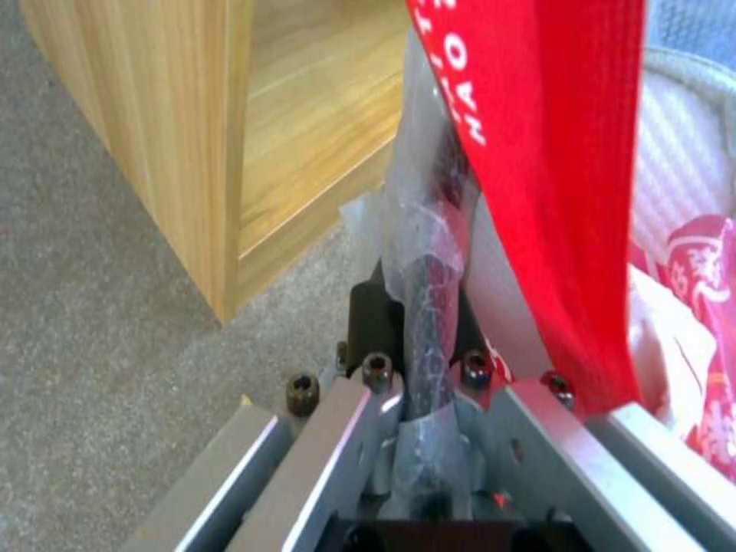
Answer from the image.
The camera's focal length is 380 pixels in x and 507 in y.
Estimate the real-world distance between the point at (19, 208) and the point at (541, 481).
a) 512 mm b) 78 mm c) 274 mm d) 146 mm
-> a
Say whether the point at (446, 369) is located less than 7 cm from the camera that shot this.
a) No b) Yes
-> a
